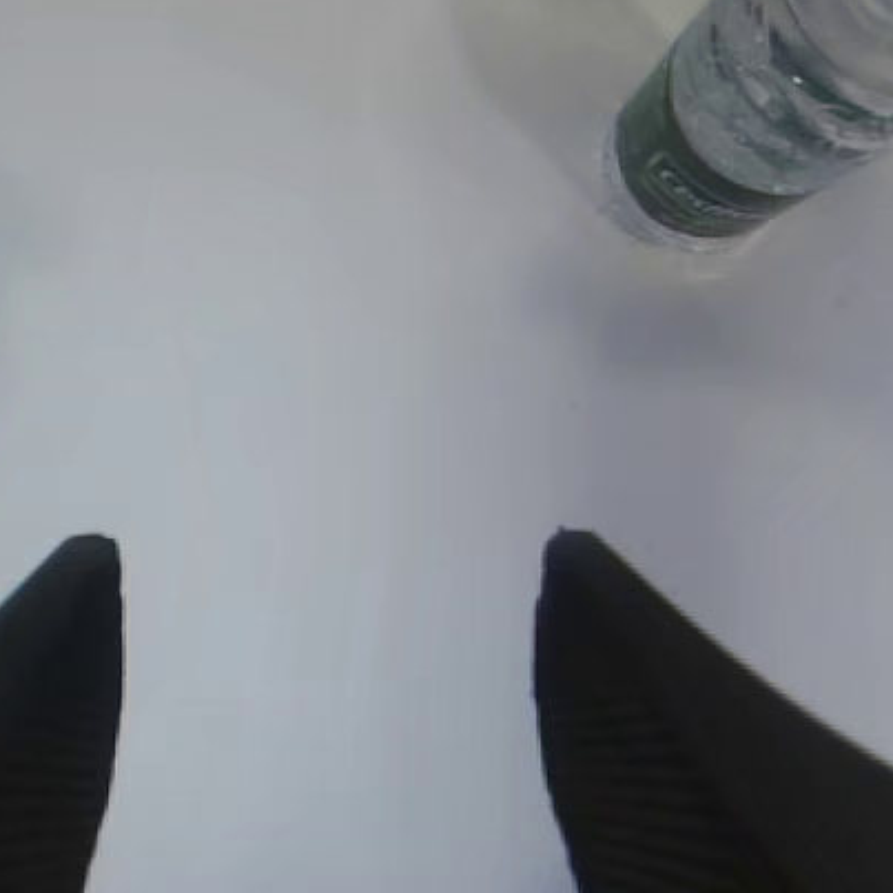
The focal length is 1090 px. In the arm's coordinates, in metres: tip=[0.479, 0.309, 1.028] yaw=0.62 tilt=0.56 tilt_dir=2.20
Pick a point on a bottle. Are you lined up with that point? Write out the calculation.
Bottle: pixel (818, 56)
Going straight down, the gripper lands at: (316, 558)
Gap right in the image ≈ 0.112 m
Gap up in the image ≈ 0.118 m
Image right, in the arm's axes = (cos(yaw), sin(yaw)) = (cos(0.62), sin(0.62)) = (0.814, 0.581)
Image up, in the arm's axes = (-sin(yaw), cos(yaw)) = (-0.581, 0.814)
Move = gap right × image right + gap up × image up = 0.112 × (0.814, 0.581) + 0.118 × (-0.581, 0.814) = (0.023, 0.161) m
Target = tip + move = (0.479, 0.309) + (0.023, 0.161) = (0.502, 0.470) m
Distance to move = √(0.023² + 0.161²) = 0.163 m
Lined up (within 0.02 m)? 0.163 ≥ 0.02, so no
